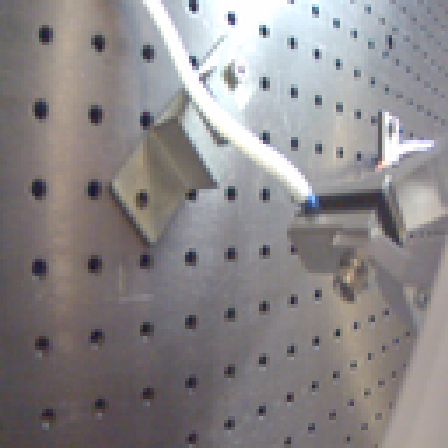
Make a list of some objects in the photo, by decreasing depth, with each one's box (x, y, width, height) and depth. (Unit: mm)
metal bolt: [224, 60, 24, 28], 183 mm
metal bracket: [112, 38, 130, 204], 159 mm

